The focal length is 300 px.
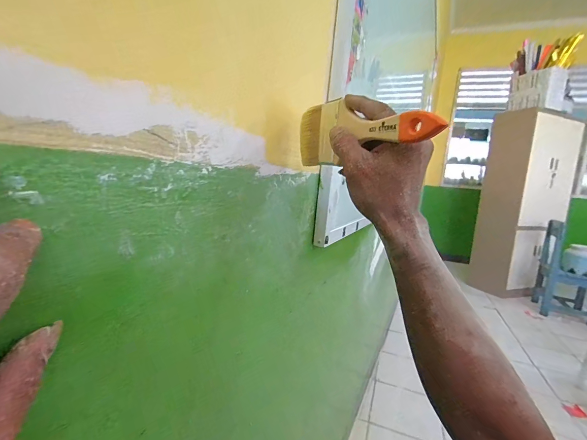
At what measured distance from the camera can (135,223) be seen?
0.217m

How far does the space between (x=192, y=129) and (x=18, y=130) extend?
0.118m

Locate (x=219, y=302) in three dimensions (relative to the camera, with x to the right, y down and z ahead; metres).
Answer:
(-0.079, 0.088, 0.324)

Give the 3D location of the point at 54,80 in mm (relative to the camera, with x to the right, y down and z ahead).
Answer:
(-127, -74, 161)

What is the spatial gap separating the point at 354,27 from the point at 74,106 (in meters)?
0.490

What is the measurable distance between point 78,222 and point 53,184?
0.026m

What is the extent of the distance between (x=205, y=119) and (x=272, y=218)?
0.549 feet

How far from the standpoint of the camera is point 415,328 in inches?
12.32

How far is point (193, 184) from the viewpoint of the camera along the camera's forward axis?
0.863ft

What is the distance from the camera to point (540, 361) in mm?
1988

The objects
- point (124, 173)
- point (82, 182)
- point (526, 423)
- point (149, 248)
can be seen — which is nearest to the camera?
point (82, 182)

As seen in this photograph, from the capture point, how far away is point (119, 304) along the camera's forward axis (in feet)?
0.714

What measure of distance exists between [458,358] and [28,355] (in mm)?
325

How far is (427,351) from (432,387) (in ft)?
0.132

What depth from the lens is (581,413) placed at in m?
1.517

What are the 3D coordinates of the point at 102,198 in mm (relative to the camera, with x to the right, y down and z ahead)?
(-121, -14, 193)

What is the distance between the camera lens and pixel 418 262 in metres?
0.289

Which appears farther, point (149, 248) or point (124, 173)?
point (149, 248)

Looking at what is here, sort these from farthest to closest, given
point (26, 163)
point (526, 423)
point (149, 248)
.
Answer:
point (526, 423) → point (149, 248) → point (26, 163)

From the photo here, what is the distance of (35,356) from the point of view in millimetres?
153

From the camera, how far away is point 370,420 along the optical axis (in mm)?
1316

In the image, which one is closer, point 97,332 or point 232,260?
point 97,332

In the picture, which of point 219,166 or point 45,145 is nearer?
point 45,145
